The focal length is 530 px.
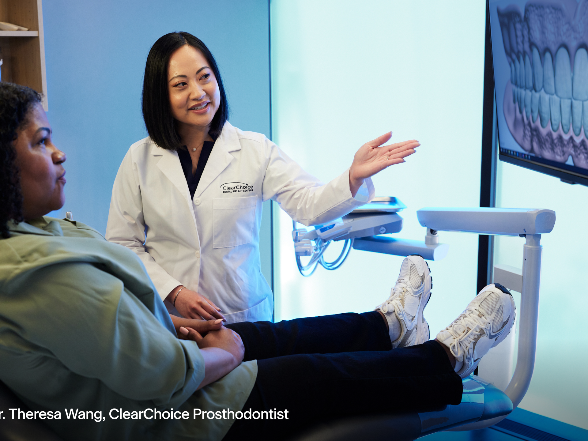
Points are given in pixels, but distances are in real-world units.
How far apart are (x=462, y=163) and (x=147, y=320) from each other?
64.2 inches

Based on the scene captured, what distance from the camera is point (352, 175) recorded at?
156 centimetres

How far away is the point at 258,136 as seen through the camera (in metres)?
1.90

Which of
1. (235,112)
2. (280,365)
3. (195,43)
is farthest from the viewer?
(235,112)

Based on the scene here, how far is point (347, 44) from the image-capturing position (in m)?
2.55

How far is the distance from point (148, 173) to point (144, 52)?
99cm

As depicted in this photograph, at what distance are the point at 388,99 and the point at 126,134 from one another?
124cm

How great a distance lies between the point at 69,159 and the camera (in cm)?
237

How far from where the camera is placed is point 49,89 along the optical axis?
7.52 feet

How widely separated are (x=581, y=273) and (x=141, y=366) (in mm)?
1638

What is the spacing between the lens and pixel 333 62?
8.64ft

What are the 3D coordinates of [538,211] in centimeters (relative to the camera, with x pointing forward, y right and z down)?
(137, 64, -2)

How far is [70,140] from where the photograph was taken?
7.73ft

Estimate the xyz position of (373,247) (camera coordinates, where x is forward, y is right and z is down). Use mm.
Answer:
(1756, 263, 91)

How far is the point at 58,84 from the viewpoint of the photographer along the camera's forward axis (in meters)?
2.30

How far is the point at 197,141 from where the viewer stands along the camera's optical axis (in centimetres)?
183

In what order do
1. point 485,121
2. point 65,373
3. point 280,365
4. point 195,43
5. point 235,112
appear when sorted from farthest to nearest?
1. point 235,112
2. point 485,121
3. point 195,43
4. point 280,365
5. point 65,373

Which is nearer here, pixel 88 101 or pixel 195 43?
pixel 195 43

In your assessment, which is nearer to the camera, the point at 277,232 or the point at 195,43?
the point at 195,43

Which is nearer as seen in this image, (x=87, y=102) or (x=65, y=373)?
(x=65, y=373)

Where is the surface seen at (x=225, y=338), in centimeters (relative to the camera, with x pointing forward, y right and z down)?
(122, -16, 27)

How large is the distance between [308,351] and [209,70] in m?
0.96

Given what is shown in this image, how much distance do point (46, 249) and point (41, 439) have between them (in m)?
0.33
